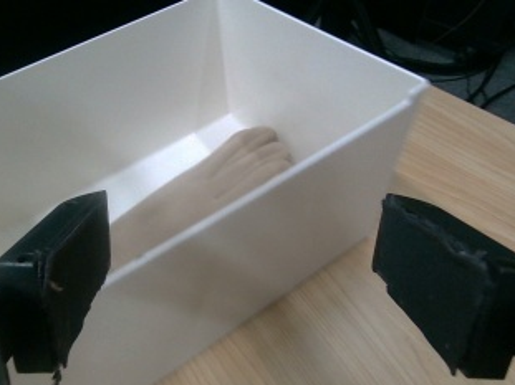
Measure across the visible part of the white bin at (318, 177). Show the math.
True size ≈ 25.4 cm
Edges: (124, 24), (248, 318)
Size in the image = √((248 - 124)² + (318 - 24)²) = 319 px
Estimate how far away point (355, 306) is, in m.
0.27
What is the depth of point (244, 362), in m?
0.25
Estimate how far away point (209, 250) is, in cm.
17.2
